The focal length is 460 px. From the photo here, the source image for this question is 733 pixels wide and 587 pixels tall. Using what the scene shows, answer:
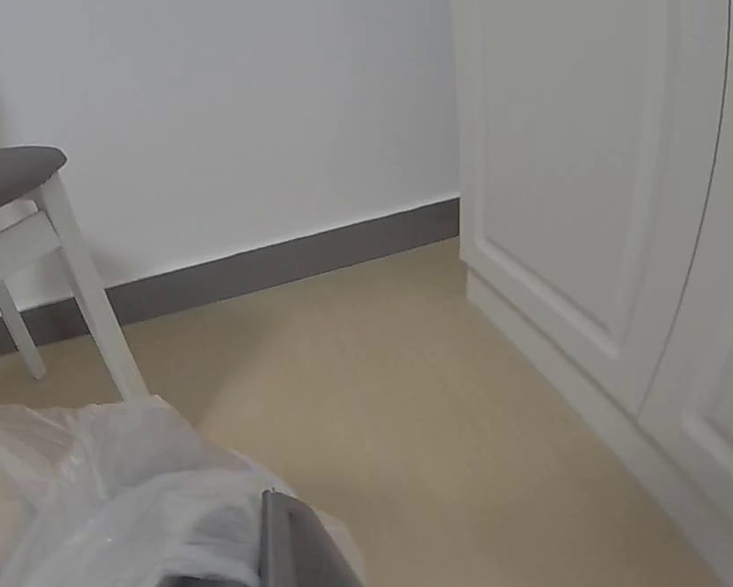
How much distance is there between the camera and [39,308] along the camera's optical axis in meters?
0.744

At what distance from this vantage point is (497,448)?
1.920ft

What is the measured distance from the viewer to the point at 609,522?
0.484 meters

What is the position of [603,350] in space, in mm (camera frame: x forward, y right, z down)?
(520, 275, 67)

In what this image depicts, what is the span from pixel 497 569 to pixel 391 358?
35.6 cm

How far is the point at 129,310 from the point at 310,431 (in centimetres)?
46.7

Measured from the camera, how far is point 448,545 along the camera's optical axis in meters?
0.480

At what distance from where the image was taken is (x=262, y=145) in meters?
0.780

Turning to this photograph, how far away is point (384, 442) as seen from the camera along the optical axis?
603mm

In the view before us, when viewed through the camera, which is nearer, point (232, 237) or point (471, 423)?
point (471, 423)

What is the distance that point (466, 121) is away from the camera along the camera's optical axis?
0.650m

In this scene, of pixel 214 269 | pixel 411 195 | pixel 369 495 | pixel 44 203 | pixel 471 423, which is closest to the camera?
pixel 44 203

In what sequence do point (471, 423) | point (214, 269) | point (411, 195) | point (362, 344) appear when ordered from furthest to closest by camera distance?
1. point (411, 195)
2. point (214, 269)
3. point (362, 344)
4. point (471, 423)

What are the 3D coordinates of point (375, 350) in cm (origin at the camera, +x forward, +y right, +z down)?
(75.4, 1.6, 9.2)

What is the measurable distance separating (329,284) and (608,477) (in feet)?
1.945

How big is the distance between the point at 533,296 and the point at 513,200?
0.129m

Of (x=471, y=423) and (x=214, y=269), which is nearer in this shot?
(x=471, y=423)

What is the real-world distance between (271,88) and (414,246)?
456 millimetres

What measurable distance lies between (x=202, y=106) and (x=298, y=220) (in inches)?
11.27

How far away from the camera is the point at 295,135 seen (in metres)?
0.794

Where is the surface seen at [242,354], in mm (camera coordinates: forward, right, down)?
(762, -208, 106)

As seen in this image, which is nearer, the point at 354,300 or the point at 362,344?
the point at 362,344

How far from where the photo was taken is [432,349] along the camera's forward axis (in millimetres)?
749
